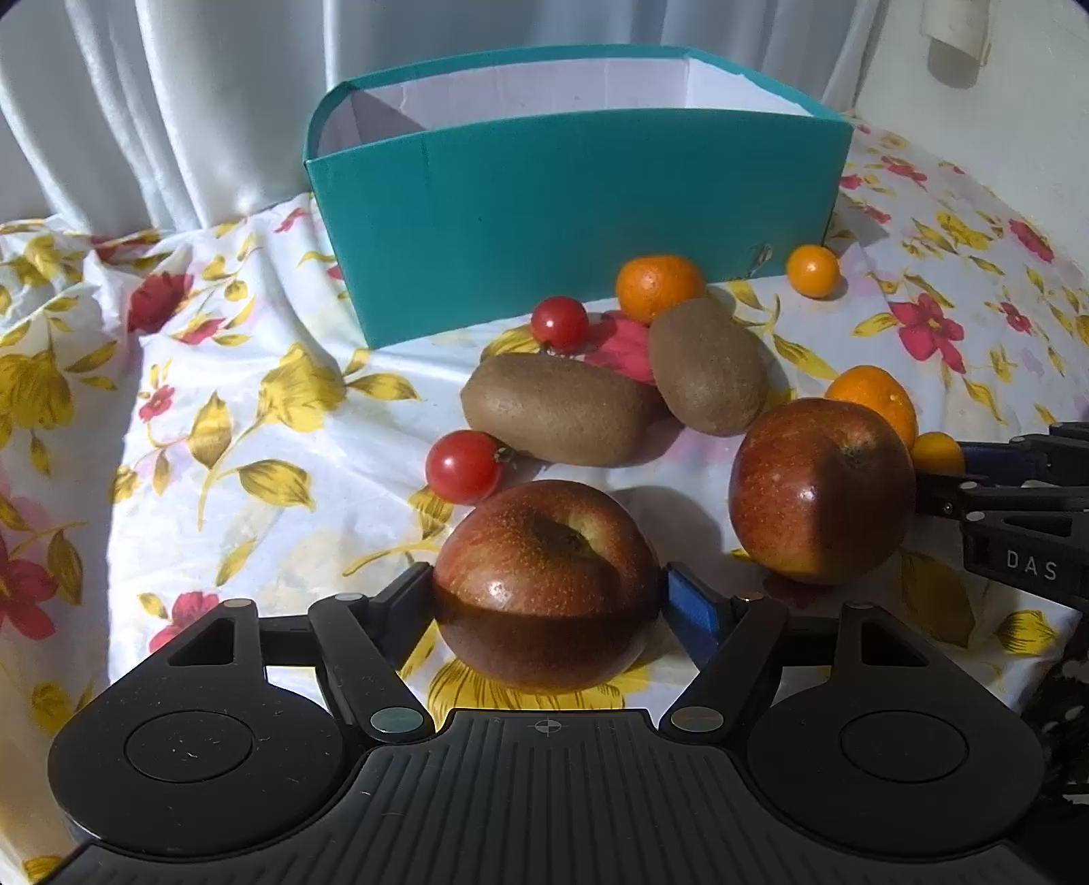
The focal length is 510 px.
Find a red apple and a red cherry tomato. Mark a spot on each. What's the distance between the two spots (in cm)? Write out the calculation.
Red apple: at (546, 578), depth ≈ 12.3 cm
Red cherry tomato: at (561, 324), depth ≈ 23.1 cm
Offset across the image ≈ 9.0 cm
Depth offset = 23.1 - 12.3 = 10.8 cm
Distance = sqrt(offset across the image^2 + depth offset^2) = sqrt(9.0^2 + 10.8^2) = 14.1 cm
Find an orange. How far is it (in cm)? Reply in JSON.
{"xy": [652, 284], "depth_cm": 22.5}
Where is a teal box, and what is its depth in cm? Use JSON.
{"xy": [482, 186], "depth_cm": 19.7}
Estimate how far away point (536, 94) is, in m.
0.333
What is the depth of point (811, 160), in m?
0.216
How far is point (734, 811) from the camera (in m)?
0.043
